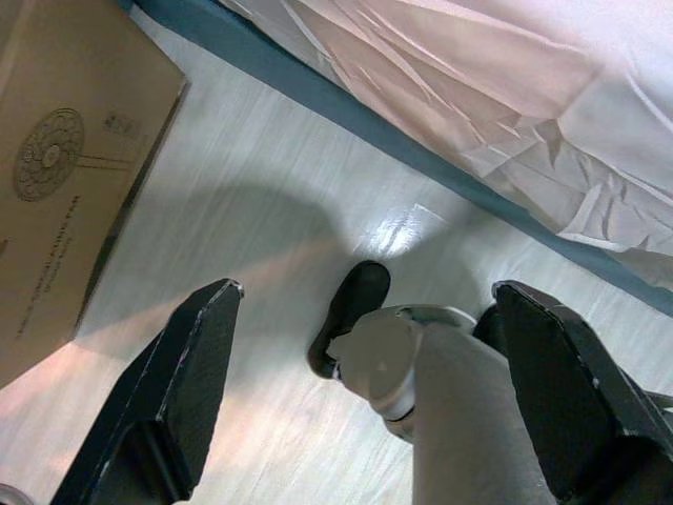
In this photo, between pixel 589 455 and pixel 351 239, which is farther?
pixel 351 239

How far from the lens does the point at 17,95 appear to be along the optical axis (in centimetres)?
28.6

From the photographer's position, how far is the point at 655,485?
0.210 feet

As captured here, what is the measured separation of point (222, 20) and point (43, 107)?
19.0cm

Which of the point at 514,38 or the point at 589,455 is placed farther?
the point at 514,38

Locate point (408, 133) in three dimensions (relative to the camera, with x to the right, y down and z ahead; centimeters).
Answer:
(6.4, -10.9, 39.6)

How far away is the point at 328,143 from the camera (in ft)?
2.022

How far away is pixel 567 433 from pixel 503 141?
0.906 feet

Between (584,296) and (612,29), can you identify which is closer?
(612,29)

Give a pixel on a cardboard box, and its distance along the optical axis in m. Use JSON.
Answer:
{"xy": [64, 169], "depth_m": 0.384}

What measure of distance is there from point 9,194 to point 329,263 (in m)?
0.404

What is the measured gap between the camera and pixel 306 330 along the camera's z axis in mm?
657

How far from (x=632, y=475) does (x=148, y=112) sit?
546mm

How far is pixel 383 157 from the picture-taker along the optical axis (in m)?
0.626

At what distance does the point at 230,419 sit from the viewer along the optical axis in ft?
2.192

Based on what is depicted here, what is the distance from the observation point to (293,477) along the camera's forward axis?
2.268ft

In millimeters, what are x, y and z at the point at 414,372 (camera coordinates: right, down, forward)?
(51, 83, 289)

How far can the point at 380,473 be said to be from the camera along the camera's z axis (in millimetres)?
706
